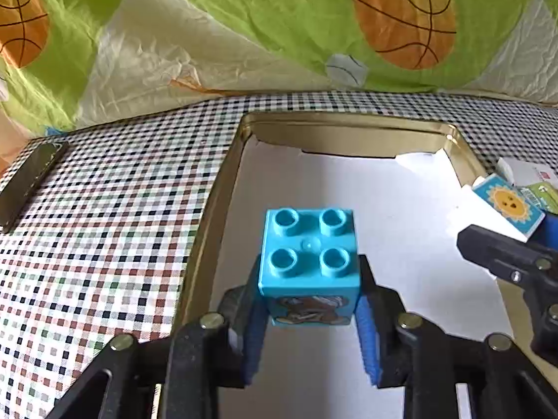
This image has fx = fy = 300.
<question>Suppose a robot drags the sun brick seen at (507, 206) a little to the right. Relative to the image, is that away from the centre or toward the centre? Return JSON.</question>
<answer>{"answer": "away from the centre"}</answer>
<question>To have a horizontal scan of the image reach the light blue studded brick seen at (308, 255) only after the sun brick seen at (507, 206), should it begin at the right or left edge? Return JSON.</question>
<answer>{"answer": "right"}</answer>
